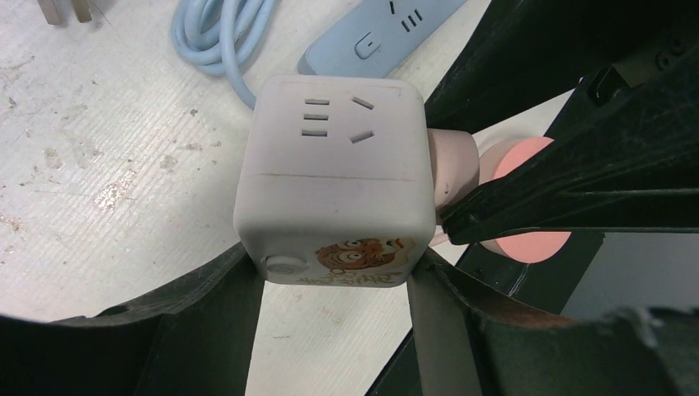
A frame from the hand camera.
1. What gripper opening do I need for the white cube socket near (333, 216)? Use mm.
Around 53 mm.
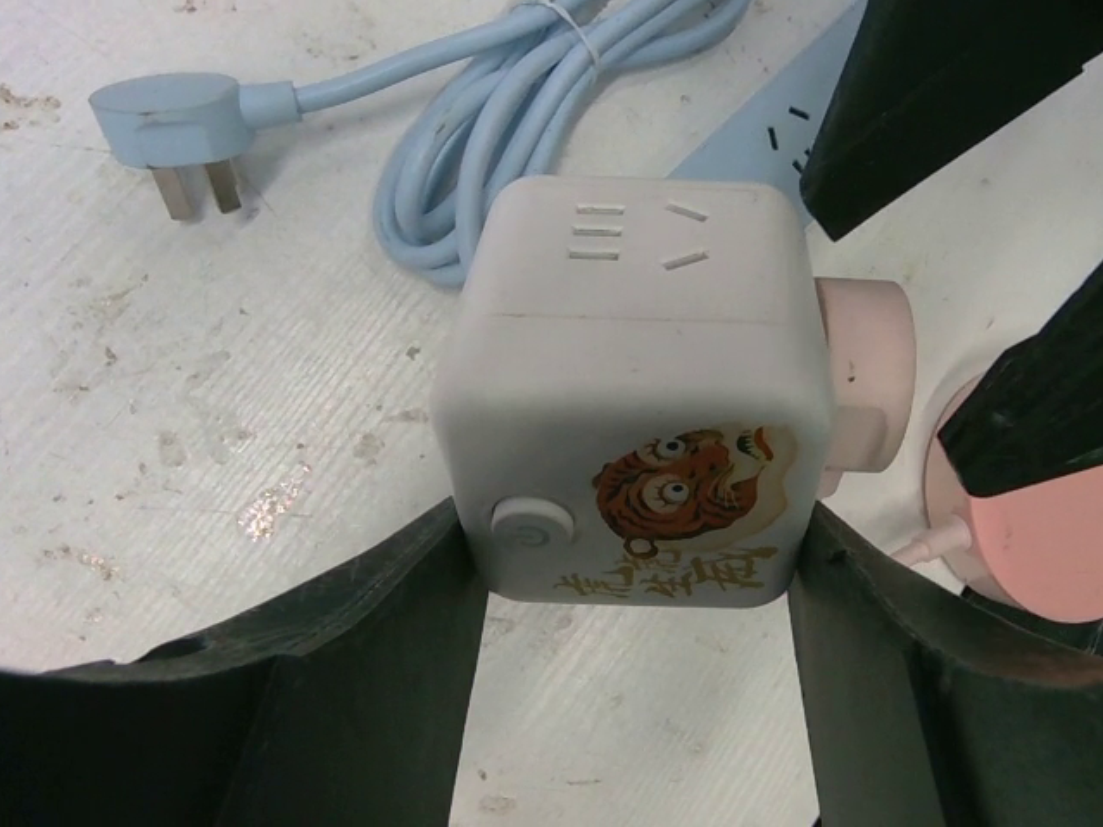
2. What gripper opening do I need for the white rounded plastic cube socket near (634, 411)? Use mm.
Around 53 mm.
